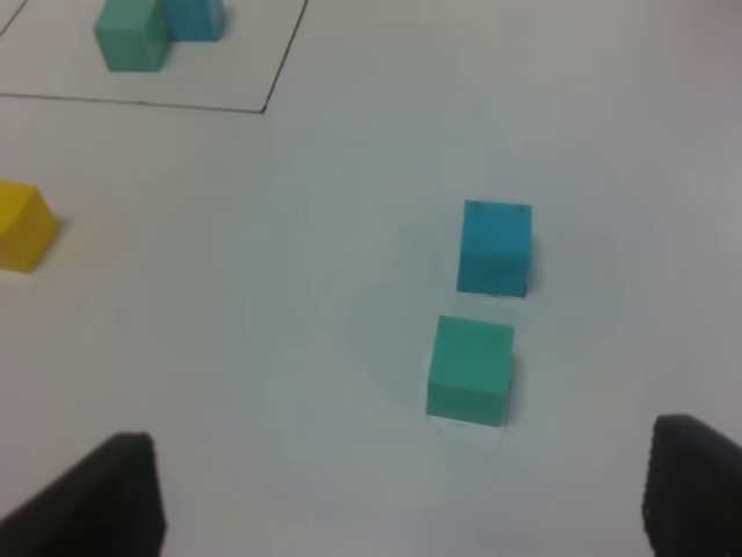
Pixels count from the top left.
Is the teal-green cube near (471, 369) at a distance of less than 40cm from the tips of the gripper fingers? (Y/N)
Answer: Y
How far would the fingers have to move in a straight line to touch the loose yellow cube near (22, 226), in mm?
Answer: 391mm
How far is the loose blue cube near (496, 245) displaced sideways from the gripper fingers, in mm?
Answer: Right by 77mm
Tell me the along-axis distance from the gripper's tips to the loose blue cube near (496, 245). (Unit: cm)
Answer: 27.9cm
